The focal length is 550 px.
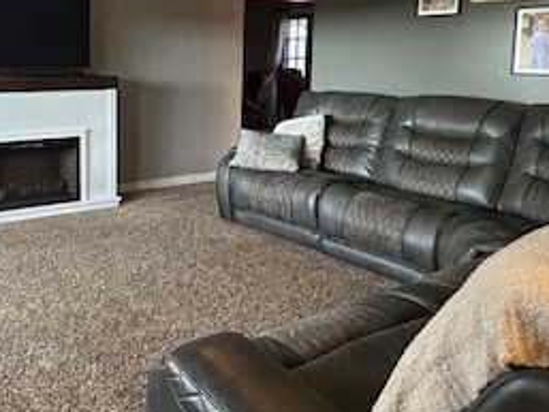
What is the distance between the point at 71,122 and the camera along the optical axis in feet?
13.3

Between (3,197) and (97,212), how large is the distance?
2.42ft

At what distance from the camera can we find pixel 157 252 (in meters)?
3.46

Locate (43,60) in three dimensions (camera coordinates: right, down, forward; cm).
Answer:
(-179, -112, 394)

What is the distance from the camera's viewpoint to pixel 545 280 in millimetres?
845

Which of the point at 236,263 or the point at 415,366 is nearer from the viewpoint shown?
the point at 415,366

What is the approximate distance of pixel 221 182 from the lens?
4.14m

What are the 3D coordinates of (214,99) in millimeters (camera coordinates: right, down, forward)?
(-613, -1068, 5451)

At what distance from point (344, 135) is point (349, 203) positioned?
2.92 feet

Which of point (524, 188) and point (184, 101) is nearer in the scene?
point (524, 188)

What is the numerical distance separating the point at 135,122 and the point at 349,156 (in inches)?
76.2

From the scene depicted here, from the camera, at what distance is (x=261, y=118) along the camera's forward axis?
7.66 metres

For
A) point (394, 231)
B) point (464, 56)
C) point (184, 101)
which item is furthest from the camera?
point (184, 101)

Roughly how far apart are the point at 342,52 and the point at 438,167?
4.74ft

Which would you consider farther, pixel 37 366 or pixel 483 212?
pixel 483 212

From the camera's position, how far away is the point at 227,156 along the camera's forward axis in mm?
4181

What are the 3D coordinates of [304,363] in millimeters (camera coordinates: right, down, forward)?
(49, 388, 1562)

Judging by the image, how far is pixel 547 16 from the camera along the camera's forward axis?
3.70 metres

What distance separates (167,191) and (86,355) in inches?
114

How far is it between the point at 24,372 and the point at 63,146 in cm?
239

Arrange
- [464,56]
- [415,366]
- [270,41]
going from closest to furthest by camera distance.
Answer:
[415,366]
[464,56]
[270,41]

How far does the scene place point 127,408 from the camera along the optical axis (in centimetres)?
200

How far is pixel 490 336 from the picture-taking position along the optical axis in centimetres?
87
